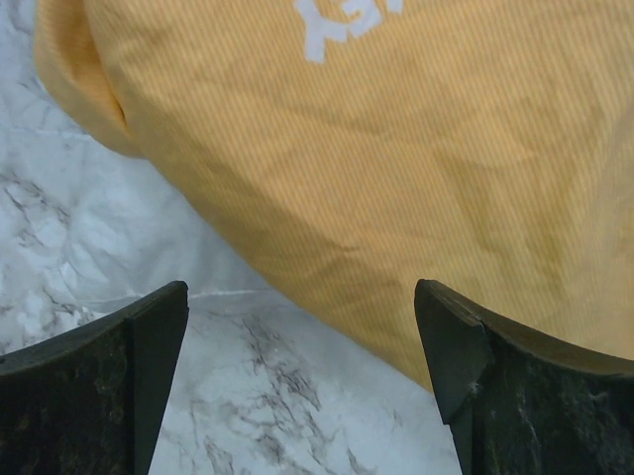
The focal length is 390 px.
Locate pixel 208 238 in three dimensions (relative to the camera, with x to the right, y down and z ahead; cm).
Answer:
(-6.2, 0.0, 22.0)

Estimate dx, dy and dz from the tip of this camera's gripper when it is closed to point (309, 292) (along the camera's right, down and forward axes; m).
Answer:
(0.002, 0.006, 0.031)

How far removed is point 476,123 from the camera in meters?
0.159

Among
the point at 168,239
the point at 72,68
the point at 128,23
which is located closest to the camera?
the point at 128,23

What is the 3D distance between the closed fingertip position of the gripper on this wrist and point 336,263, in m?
0.023

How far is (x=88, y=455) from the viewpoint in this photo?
81mm

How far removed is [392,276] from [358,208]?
0.109 ft

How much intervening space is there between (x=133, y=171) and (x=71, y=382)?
0.161 m

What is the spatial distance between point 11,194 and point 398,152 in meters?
0.400

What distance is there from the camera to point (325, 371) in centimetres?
34.1

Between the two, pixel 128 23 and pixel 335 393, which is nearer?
pixel 128 23

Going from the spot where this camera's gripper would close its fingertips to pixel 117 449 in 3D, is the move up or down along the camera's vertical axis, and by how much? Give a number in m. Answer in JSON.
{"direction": "down", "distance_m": 0.033}

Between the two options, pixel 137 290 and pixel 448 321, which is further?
pixel 137 290

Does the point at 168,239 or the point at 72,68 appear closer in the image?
the point at 72,68

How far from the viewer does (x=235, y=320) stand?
0.351 metres

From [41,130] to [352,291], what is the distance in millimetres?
393

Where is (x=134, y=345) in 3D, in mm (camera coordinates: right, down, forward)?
(-48, 28, 102)

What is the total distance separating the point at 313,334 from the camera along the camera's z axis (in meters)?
0.347

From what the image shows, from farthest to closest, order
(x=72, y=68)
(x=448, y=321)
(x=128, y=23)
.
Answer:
(x=72, y=68) → (x=128, y=23) → (x=448, y=321)

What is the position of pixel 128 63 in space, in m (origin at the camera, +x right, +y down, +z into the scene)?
(-0.070, -0.064, 0.141)

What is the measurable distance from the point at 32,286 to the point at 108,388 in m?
0.348

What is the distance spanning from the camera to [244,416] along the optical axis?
0.334 m

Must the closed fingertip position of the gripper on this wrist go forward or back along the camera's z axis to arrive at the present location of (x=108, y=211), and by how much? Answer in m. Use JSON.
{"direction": "forward", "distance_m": 0.076}

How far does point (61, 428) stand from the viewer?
0.073 m

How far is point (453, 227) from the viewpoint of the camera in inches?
6.65

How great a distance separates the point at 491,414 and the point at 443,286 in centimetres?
5.2

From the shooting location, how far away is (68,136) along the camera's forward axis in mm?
390
